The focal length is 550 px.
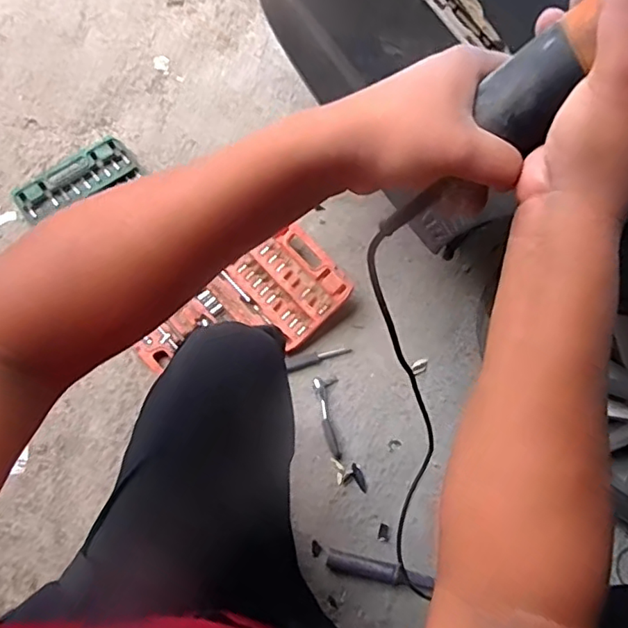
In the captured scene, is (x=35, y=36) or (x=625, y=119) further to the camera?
(x=35, y=36)

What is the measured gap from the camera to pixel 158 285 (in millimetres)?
359

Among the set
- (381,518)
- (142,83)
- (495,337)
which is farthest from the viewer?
(142,83)

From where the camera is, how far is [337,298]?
106.1 centimetres

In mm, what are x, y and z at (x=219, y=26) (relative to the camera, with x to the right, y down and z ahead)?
(-228, -701, 1410)

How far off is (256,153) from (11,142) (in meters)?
1.17

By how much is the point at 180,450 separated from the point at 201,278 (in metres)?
0.30

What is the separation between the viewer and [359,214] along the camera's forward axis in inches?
46.16

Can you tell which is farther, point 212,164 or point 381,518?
point 381,518

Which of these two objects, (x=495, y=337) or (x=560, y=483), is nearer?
(x=560, y=483)

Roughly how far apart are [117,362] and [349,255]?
1.667 ft

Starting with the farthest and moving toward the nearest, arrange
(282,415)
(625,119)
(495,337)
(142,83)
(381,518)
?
(142,83) → (381,518) → (282,415) → (495,337) → (625,119)

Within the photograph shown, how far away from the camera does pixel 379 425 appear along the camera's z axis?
40.25 inches

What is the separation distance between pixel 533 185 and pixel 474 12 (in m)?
0.27

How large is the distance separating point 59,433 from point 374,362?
1.953 feet

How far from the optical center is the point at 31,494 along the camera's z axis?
98.2 centimetres

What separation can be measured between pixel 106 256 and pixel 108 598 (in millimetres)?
406

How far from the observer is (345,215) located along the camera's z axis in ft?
3.86

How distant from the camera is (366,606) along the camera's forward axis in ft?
2.92

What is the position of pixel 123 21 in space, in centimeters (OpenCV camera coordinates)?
(-46.7, -71.6, 143.0)

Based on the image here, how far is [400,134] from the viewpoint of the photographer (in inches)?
12.46

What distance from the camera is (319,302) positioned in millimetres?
1065

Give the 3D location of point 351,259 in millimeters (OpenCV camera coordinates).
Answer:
(79, -113, 1166)
